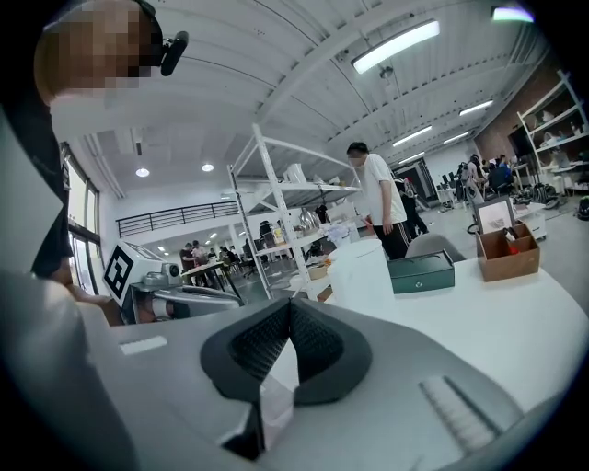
Input: nearer the camera? the point at [249, 208] or the point at [279, 128]
Output: point at [249, 208]
Input: how much farther is the point at [386, 130] compared to the point at [386, 178]
Answer in m.
Output: 1.78
Input: Does the point at [338, 120] sit beyond the 1 m mark from the camera? Yes or no?
Output: yes
Input: Are the camera and the point at [389, 198] separated by more than 0.5 m? Yes or no?
Output: yes
Input: How far into the scene is the point at [361, 128], counting from the camera? Answer in m.
Output: 2.53
Input: Kindly provide the distance between the point at [249, 208] and the point at [361, 128]. Answer in m.
Output: 3.12
